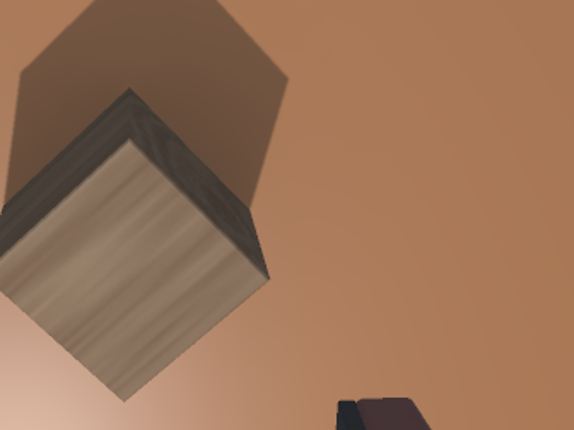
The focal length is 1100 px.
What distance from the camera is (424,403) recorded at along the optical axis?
0.261 meters

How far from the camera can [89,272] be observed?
0.198 meters

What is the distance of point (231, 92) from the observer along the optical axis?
9.00 inches

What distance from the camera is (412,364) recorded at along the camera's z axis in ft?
0.843

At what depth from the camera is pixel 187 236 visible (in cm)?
19.8

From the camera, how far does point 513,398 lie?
26.3 centimetres
